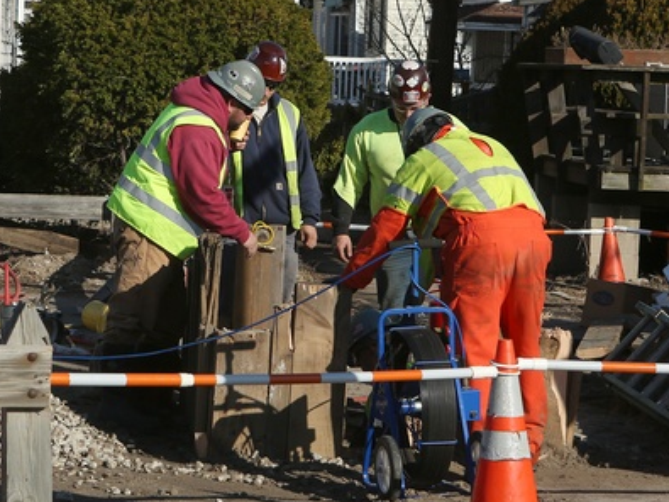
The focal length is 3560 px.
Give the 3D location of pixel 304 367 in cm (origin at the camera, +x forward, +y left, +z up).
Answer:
(1718, 15, -56)

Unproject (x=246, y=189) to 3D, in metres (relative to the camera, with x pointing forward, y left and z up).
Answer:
(20.62, 0.51, 0.36)

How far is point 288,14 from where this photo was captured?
35056 mm

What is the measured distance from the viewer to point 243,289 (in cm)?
1701

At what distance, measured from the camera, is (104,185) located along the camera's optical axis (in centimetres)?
3465

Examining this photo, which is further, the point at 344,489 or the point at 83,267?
the point at 83,267

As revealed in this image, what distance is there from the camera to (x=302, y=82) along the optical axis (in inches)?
1372

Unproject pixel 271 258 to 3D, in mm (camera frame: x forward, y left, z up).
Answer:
(17096, 301, -37)

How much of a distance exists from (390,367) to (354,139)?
4366 millimetres

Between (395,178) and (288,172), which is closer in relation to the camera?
(395,178)

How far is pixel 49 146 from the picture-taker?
1349 inches

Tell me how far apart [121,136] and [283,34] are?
197 cm

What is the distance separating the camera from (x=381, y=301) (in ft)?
62.4

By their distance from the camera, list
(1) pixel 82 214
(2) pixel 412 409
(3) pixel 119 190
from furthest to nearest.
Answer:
1. (1) pixel 82 214
2. (3) pixel 119 190
3. (2) pixel 412 409

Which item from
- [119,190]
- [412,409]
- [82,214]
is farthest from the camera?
[82,214]

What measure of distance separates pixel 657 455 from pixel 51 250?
1661 cm

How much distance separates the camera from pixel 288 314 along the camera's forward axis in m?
17.2

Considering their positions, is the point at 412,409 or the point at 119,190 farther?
the point at 119,190

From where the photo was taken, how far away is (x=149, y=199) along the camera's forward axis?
708 inches

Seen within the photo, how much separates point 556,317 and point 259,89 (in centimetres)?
861

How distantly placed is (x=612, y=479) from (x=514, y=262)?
5.60 feet

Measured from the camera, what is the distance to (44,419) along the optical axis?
12.5 meters

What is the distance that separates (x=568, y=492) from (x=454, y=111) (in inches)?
1084
